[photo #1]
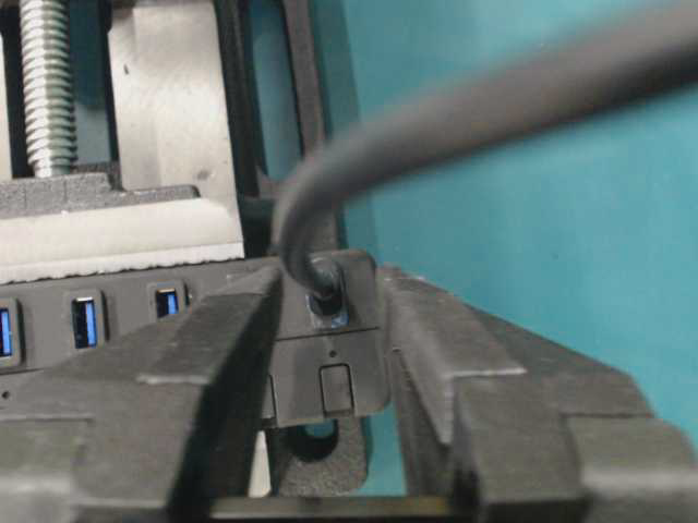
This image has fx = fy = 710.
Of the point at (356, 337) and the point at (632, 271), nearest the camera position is the point at (356, 337).
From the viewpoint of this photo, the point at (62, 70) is 20.3cm away.
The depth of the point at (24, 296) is 18.1cm.
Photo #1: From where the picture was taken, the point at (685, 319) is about 25.9cm away.
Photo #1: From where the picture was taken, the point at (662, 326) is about 25.7cm away.
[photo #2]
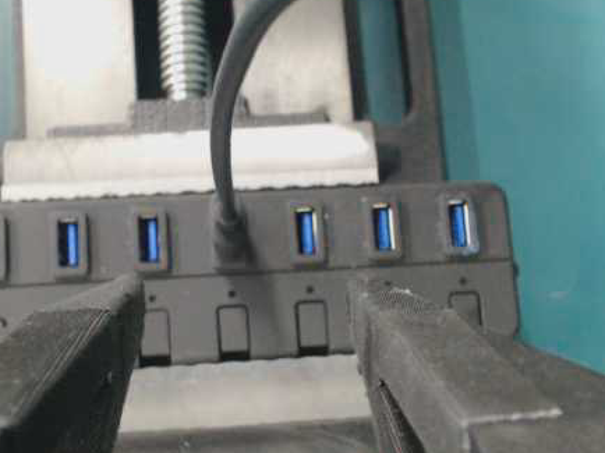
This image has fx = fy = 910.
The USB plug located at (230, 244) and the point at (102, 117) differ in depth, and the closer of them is the USB plug located at (230, 244).
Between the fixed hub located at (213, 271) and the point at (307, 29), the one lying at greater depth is the point at (307, 29).
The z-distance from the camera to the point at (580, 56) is 32.3cm.
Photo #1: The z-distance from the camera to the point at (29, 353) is 17.9cm.
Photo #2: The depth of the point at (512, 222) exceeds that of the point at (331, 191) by 6.1cm.
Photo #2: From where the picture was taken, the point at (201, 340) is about 23.3cm away.
